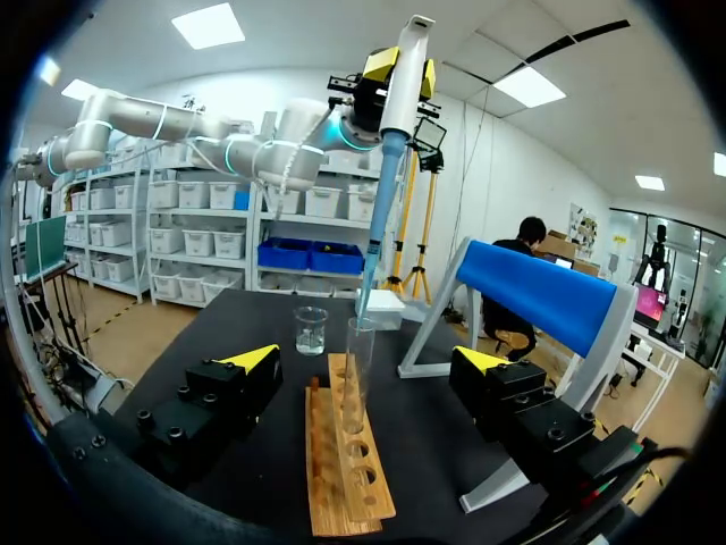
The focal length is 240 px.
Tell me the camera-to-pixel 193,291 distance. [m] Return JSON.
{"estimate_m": 1.73}
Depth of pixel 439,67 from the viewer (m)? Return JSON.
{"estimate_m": 1.66}
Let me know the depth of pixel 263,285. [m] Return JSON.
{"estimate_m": 2.02}
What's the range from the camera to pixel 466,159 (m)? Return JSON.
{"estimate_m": 2.42}
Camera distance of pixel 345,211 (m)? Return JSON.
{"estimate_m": 1.94}
